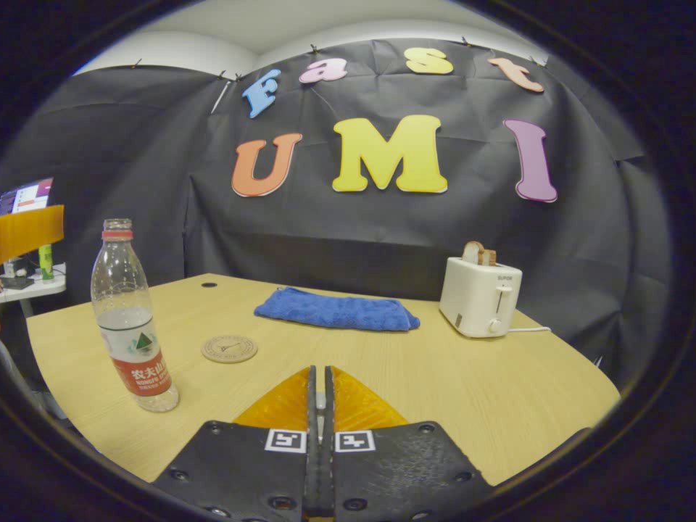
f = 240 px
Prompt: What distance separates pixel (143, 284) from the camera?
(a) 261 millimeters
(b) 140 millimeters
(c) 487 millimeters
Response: b

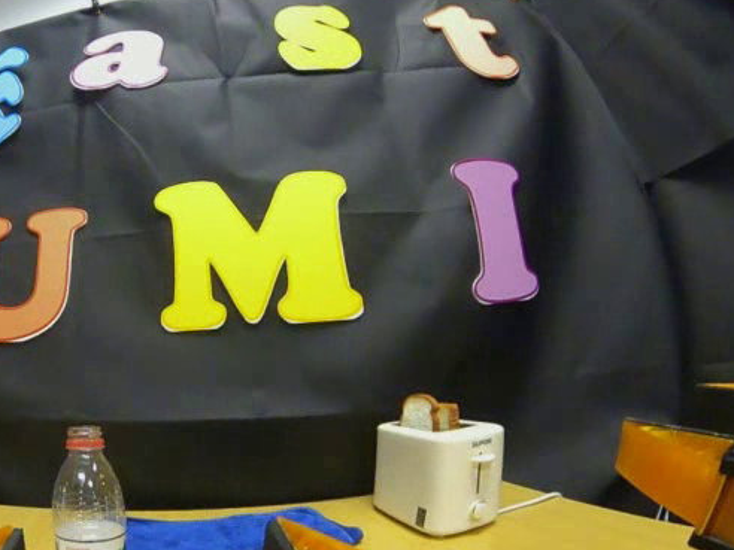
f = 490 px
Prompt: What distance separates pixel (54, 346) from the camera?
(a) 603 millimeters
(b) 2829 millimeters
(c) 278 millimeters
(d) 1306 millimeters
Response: a

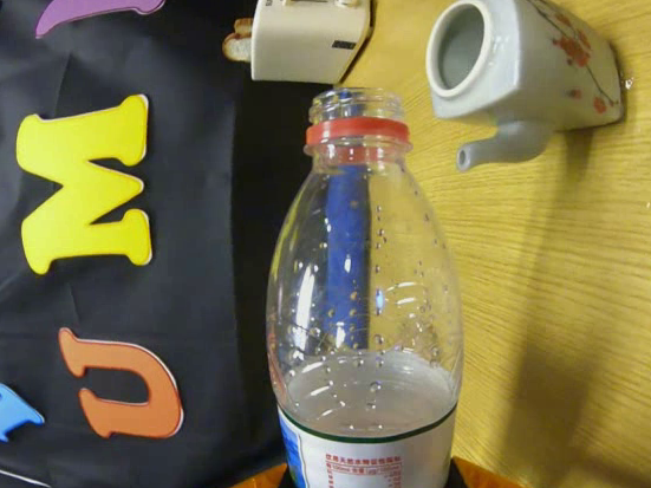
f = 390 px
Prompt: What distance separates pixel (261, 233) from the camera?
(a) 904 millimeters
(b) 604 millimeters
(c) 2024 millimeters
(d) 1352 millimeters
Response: b

